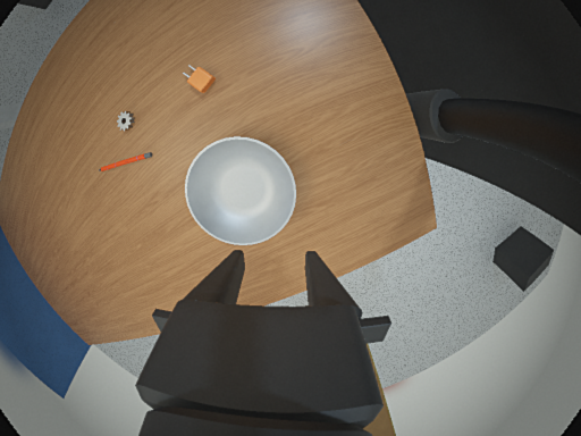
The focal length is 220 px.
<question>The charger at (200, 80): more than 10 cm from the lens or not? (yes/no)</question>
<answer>Yes</answer>
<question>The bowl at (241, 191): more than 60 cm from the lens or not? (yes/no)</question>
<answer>No</answer>
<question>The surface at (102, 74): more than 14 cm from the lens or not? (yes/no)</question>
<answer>Yes</answer>
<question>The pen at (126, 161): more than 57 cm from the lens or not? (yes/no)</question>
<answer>No</answer>
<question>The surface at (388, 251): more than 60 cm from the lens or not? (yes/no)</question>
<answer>No</answer>
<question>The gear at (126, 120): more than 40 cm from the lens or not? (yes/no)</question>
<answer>No</answer>
